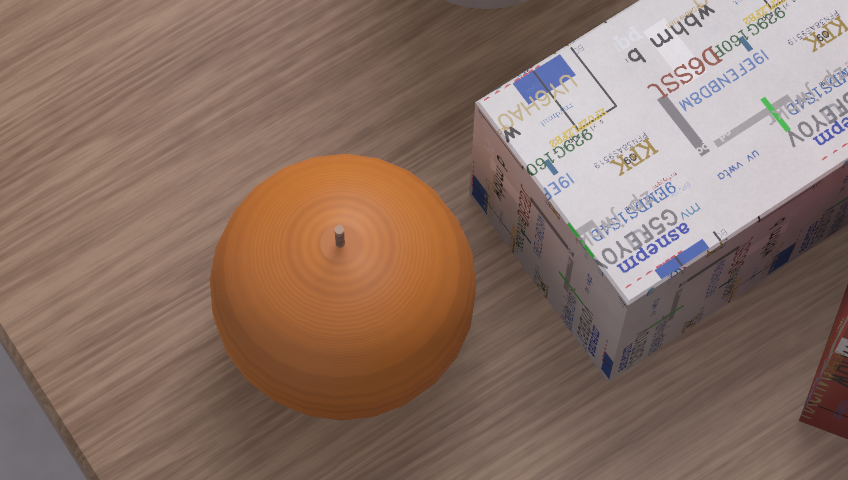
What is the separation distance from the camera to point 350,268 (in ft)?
2.106

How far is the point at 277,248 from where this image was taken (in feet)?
2.120

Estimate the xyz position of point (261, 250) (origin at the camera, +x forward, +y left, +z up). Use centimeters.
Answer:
(64.9, 4.3, -0.3)

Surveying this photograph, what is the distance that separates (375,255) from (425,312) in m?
0.021

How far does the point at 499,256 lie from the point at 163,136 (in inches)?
4.23

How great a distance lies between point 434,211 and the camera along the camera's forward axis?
0.660m

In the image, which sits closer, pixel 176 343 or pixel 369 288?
pixel 369 288

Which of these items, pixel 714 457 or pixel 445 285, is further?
pixel 714 457

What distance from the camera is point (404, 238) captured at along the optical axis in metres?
0.648

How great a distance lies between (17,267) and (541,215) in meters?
0.160

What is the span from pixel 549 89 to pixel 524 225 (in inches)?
1.78

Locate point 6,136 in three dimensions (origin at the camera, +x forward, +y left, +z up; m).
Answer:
(0.729, 0.125, 0.031)

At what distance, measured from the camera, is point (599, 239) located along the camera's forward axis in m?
0.645

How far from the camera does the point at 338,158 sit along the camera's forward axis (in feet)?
2.186

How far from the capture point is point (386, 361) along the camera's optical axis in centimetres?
64.7

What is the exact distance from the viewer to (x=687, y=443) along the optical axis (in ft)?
2.282

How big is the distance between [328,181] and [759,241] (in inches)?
4.73

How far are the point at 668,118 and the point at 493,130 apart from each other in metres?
0.048

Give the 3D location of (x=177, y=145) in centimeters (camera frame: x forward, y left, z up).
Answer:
(72.8, 7.4, 2.8)

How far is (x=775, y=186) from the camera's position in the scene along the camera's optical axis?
651mm

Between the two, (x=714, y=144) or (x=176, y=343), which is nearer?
(x=714, y=144)
